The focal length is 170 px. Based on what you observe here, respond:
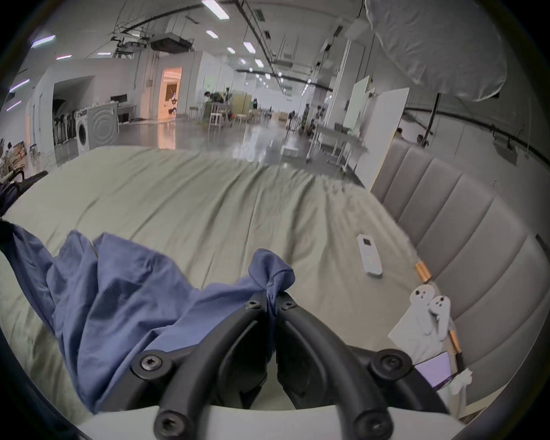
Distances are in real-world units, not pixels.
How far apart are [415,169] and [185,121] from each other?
6.335 metres

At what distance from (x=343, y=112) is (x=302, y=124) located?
1.850m

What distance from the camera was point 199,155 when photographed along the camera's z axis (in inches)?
29.90

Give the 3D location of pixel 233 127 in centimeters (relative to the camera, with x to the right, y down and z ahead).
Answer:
(-127.9, -289.6, 468.3)

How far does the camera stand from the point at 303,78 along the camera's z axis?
515.9 centimetres

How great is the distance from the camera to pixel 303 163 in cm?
281.6

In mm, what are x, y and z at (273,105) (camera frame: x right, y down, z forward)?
(-27, -4519, 5695)

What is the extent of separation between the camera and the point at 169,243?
30.7 cm

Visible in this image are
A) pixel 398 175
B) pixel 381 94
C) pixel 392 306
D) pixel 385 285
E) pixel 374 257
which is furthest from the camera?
pixel 381 94

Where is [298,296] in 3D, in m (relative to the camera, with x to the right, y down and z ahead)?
(0.043, 0.138, 0.287)

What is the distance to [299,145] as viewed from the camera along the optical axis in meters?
4.310

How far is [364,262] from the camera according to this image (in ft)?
1.256

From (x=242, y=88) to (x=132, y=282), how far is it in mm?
7536

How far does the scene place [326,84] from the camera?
5103mm

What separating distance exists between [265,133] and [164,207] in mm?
5034

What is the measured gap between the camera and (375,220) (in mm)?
592

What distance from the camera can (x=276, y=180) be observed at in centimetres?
67.0

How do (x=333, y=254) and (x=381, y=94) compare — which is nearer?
(x=333, y=254)

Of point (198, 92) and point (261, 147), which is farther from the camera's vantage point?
point (198, 92)

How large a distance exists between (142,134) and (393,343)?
16.985 ft

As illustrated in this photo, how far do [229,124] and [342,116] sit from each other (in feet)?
12.166

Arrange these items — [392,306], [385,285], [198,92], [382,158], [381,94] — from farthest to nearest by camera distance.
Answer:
[198,92]
[381,94]
[382,158]
[385,285]
[392,306]

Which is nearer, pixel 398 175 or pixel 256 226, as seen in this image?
pixel 256 226
